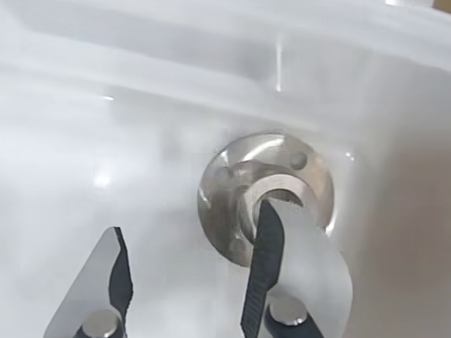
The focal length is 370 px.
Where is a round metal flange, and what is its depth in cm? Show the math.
Position in the image: (264, 164)
Endpoints: (201, 223), (323, 161)
Apparent size = sqrt((323 - 201)^2 + (223 - 161)^2) = 137 px
Real size: about 5.8 cm
Distance from the camera = focal length * real size / apparent size = 370 * 5.8 / 137 = 15.7 cm
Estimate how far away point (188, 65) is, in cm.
14.8
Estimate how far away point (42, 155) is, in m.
0.155
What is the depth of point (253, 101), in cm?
15.3
